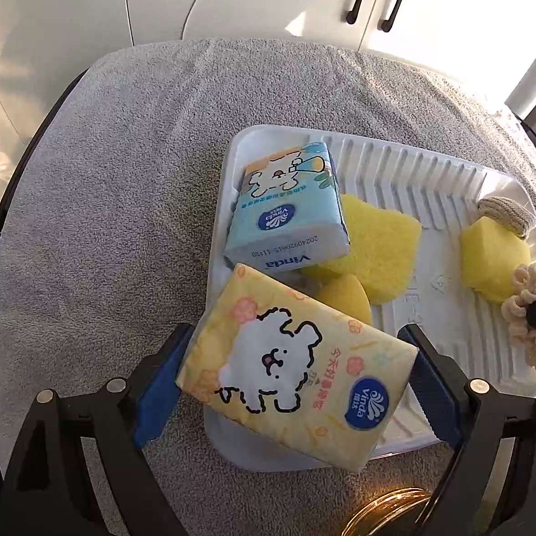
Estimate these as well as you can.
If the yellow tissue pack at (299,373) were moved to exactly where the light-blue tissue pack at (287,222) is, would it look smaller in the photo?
yes
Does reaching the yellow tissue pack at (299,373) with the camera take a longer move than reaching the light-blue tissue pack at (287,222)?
no
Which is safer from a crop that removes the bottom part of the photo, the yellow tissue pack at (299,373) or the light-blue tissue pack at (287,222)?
the light-blue tissue pack
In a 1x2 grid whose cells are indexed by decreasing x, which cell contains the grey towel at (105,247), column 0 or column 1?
column 1
